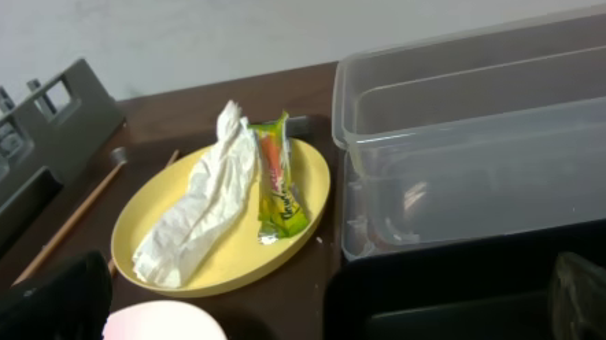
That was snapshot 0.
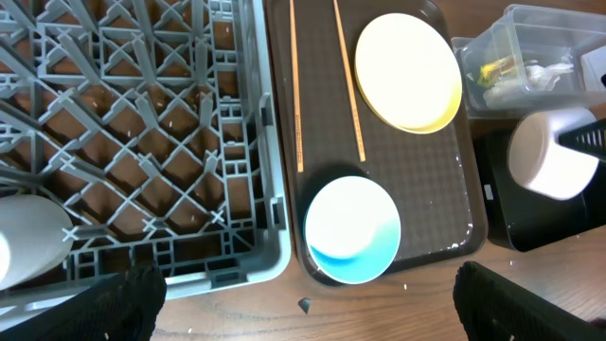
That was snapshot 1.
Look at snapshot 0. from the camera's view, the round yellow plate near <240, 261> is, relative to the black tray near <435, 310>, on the left.
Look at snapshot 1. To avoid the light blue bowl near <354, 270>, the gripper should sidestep left.
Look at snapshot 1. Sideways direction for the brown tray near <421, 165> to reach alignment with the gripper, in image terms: left.
